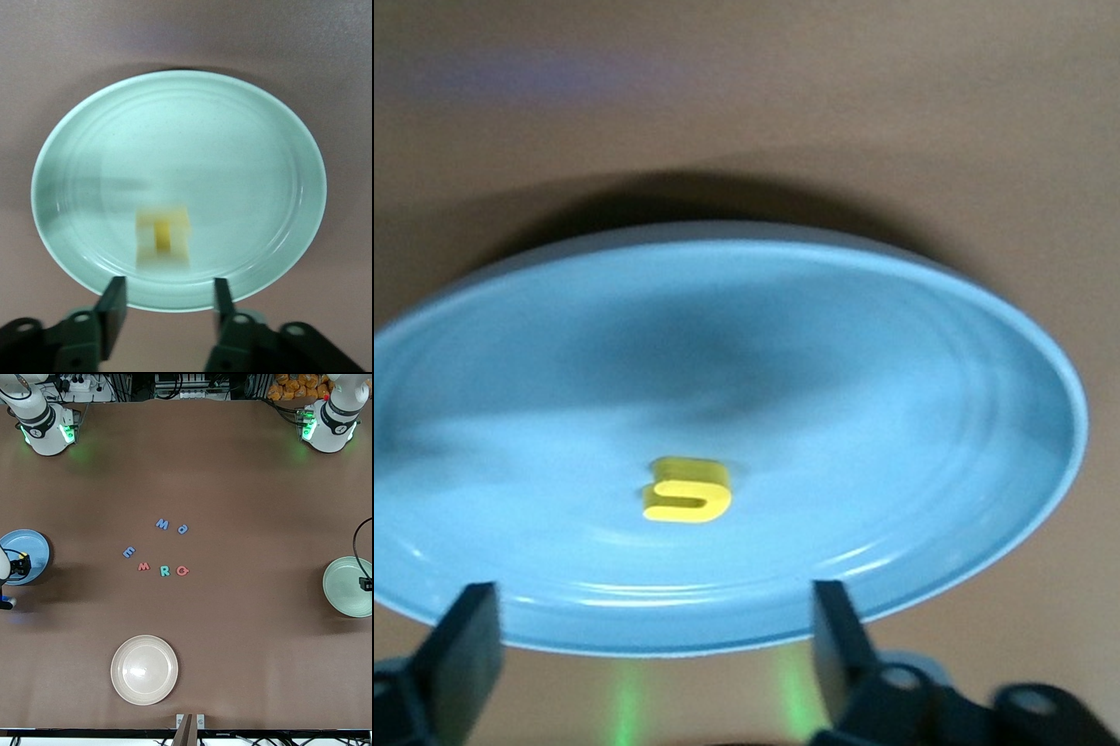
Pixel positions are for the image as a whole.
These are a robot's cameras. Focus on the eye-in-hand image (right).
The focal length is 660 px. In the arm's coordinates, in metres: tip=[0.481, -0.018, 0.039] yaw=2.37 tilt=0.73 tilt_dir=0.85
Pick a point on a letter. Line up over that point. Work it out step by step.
Letter: at (689, 491)
Spot straight below the gripper: (655, 487)
Error right in the image: about 0.009 m
Error up in the image: about -0.002 m
Image right, in the arm's axes = (cos(yaw), sin(yaw)) = (cos(2.37), sin(2.37)) = (-0.717, 0.697)
Image up, in the arm's axes = (-sin(yaw), cos(yaw)) = (-0.697, -0.717)
Move = error right * image right + error up * image up = 0.009 * (-0.717, 0.697) + (-0.002) * (-0.697, -0.717) = (-0.005, 0.008) m
New position = tip + move = (0.481, -0.018) + (-0.005, 0.008) = (0.476, -0.010) m
Length of the move = sqrt((-0.005)^2 + 0.008^2) = 0.009 m
Lined up to begin with (within 0.02 m)? 0.009 < 0.02, so yes
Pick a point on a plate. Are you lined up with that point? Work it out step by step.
Plate: at (833, 375)
Spot straight below the gripper: (655, 487)
Error right in the image: about 0.046 m
Error up in the image: about 0.037 m
Image right, in the arm's axes = (cos(yaw), sin(yaw)) = (cos(2.37), sin(2.37)) = (-0.717, 0.697)
Image up, in the arm's axes = (-sin(yaw), cos(yaw)) = (-0.697, -0.717)
Move = error right * image right + error up * image up = 0.046 * (-0.717, 0.697) + 0.037 * (-0.697, -0.717) = (-0.059, 0.006) m
New position = tip + move = (0.481, -0.018) + (-0.059, 0.006) = (0.422, -0.012) m
Length of the move = sqrt((-0.059)^2 + 0.006^2) = 0.059 m
Lined up (within 0.02 m)? 0.059 >= 0.02, so no
